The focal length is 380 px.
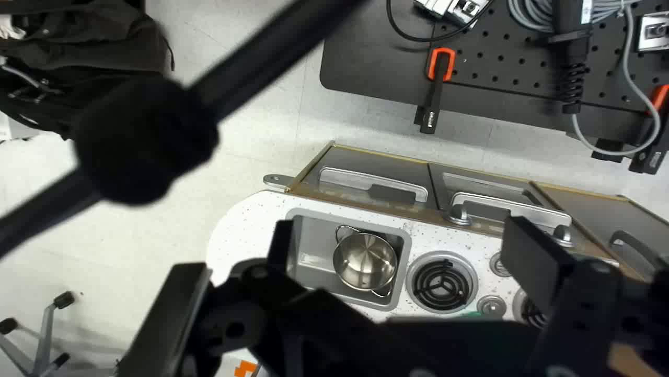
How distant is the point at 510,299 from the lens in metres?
0.75

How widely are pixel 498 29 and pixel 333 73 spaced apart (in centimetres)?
28.6

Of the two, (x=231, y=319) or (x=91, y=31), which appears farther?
(x=91, y=31)

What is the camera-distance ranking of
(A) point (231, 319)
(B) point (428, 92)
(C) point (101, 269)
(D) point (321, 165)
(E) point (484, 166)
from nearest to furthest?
1. (A) point (231, 319)
2. (B) point (428, 92)
3. (D) point (321, 165)
4. (E) point (484, 166)
5. (C) point (101, 269)

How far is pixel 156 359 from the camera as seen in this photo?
0.08 metres

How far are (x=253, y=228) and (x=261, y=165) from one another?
24.38 inches

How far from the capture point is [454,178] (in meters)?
1.05

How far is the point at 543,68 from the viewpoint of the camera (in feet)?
2.04

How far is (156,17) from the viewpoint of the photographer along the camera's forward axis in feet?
4.37

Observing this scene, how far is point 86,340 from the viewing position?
1.84 m

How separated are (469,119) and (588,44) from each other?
644 millimetres

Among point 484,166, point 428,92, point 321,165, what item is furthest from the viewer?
point 484,166

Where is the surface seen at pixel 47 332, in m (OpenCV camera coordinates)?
(-1.263, 0.625, 1.686)

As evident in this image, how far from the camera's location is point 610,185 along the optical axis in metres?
1.18

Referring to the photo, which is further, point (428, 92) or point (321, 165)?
point (321, 165)

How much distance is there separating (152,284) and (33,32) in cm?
103.4

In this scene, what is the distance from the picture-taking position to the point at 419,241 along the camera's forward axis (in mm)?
750

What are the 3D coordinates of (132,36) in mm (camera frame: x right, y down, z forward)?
(-625, -473, 1186)

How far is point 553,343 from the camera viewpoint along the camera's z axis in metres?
0.08

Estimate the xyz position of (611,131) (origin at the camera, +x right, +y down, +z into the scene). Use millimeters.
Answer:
(455, -97, 632)

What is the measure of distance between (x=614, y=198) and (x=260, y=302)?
1.27m

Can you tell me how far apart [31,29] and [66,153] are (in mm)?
569

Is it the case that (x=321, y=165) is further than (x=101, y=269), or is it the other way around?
(x=101, y=269)
